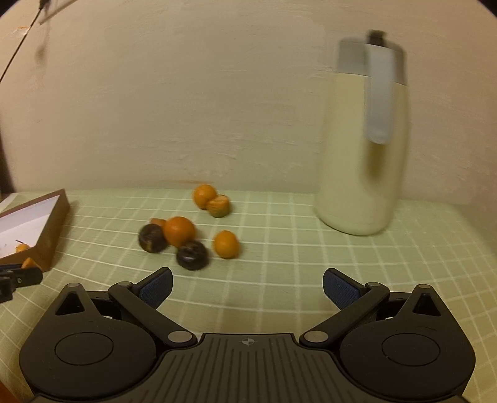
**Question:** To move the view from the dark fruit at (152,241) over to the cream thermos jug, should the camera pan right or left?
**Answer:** right

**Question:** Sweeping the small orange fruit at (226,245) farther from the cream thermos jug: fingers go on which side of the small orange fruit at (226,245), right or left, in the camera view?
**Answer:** right

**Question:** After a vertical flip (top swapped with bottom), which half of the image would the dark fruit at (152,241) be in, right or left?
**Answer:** left

